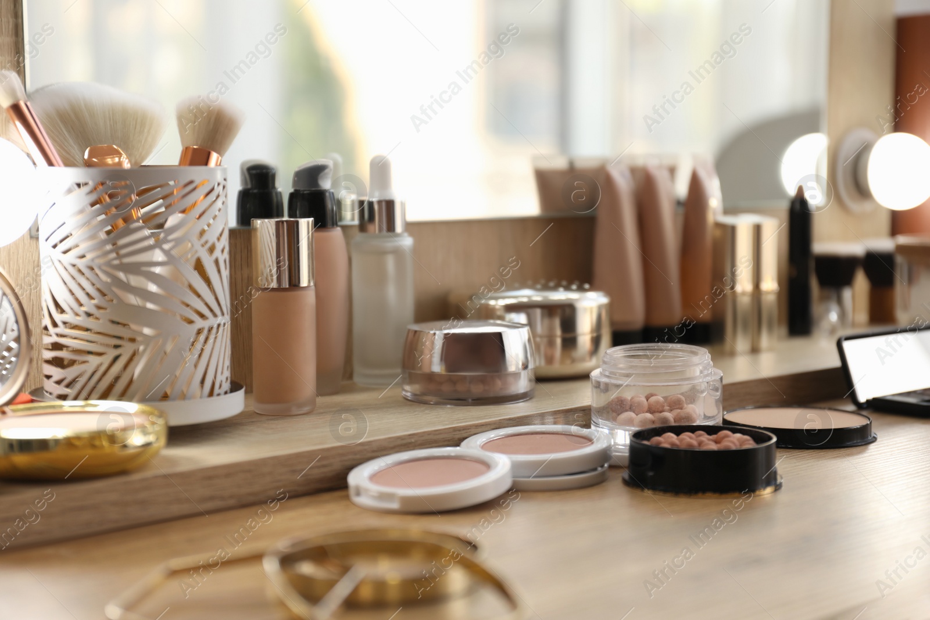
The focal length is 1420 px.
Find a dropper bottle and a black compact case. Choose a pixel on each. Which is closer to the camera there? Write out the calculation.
Dropper bottle: at (381, 282), depth ≈ 80.6 cm
Black compact case: at (701, 463), depth ≈ 64.9 cm
Comparison: 64.9 < 80.6
Answer: black compact case
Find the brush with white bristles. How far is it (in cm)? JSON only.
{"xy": [99, 121], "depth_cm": 67.0}
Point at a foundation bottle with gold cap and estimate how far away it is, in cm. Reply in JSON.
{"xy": [283, 318], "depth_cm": 71.0}
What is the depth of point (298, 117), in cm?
79.3
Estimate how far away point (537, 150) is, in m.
0.899
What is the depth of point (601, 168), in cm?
92.0
